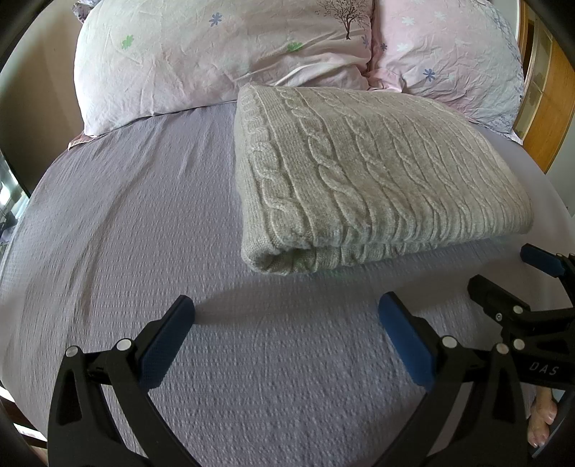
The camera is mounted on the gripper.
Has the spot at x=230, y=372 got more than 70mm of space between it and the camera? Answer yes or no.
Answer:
yes
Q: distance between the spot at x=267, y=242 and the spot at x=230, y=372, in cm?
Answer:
Straight line: 6.8cm.
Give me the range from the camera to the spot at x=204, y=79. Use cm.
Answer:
About 23.8cm from the camera.
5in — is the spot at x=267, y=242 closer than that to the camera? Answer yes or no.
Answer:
yes
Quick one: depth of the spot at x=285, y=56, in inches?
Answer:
9.3in from the camera.
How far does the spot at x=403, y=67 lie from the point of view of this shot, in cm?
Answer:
Estimated at 26.0cm.
